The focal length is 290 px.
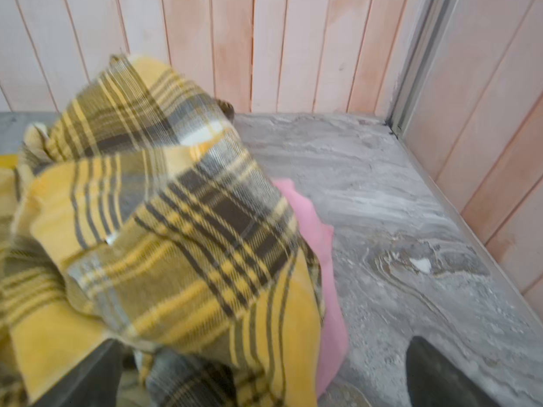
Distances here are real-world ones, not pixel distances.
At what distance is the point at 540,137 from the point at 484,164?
7.6cm

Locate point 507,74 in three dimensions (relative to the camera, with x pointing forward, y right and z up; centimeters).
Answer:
(36.0, 28.9, 15.0)

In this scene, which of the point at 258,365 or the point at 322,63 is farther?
the point at 322,63

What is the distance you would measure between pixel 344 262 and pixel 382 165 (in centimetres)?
19.0

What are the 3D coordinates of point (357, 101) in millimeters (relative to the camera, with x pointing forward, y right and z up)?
(551, 161, 184)

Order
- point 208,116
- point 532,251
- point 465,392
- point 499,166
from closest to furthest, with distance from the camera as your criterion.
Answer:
point 465,392
point 208,116
point 532,251
point 499,166

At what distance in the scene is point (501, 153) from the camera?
0.376 metres

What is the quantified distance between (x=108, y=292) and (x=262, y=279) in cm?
7.3

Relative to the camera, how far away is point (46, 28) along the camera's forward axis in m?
0.425

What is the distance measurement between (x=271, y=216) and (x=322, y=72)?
1.391 ft

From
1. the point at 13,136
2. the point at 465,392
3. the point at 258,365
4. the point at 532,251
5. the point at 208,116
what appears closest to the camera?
the point at 465,392

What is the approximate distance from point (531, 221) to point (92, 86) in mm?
478

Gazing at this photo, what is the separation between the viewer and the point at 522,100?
0.345 m

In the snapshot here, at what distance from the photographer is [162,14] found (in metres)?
0.433

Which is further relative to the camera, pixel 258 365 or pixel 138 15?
pixel 138 15

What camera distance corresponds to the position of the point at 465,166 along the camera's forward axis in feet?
1.427

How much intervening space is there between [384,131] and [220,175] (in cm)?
42.1

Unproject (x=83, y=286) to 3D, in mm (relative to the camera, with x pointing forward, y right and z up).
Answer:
(140, -91, -37)

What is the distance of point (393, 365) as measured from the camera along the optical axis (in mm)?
245

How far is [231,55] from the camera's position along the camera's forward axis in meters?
0.480

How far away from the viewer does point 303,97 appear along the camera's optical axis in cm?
53.8

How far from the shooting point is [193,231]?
0.477ft
